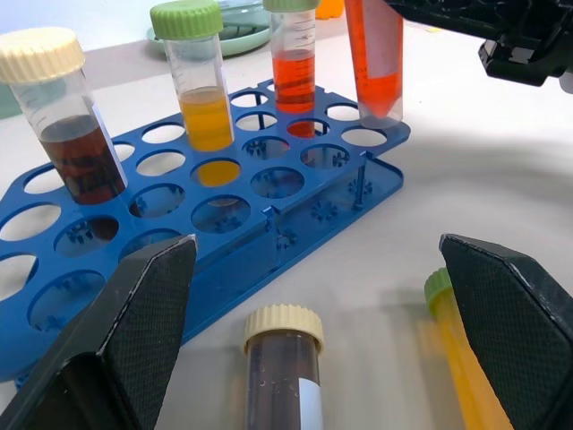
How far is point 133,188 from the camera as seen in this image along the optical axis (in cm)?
18.7

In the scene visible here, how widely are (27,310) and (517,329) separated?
6.16 inches

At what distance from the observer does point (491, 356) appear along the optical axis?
0.077 m

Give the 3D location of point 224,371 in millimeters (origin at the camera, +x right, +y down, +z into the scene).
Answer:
(-28, 69, 157)

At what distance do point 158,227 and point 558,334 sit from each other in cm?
14.7

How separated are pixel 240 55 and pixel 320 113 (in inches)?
11.33

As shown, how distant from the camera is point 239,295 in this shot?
18.1 centimetres

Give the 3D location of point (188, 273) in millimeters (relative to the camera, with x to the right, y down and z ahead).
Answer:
(-26, 15, 94)

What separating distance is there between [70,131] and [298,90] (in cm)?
14.1

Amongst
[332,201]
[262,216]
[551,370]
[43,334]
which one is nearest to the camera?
[551,370]

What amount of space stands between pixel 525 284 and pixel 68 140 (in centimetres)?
17.4

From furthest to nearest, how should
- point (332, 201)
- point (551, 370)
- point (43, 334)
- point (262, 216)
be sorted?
point (332, 201) → point (262, 216) → point (43, 334) → point (551, 370)

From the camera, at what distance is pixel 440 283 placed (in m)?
0.156

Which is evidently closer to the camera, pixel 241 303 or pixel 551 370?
pixel 551 370

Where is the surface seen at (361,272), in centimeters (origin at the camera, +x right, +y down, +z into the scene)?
(4.1, 3.1, 19.4)

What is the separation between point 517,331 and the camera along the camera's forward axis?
2.71 inches

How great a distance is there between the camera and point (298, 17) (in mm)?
204

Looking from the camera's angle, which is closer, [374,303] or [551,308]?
[551,308]

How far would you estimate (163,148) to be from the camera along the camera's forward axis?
21.7cm

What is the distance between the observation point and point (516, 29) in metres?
0.150

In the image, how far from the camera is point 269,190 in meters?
0.194

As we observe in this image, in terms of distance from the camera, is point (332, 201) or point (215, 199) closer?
point (215, 199)

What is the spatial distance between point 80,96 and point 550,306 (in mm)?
174
